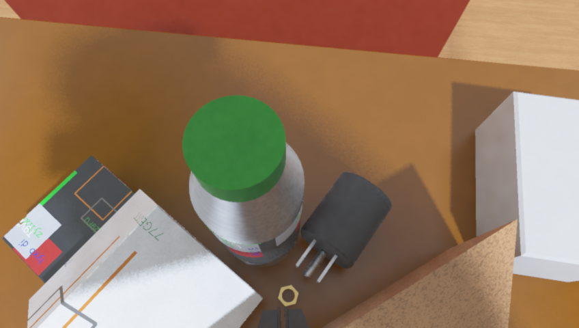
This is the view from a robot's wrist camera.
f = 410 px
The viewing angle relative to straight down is 21°.
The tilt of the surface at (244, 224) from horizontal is 70°.
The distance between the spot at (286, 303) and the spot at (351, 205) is 6.3 centimetres.
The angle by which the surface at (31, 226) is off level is 0°.
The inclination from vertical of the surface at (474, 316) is 34°.
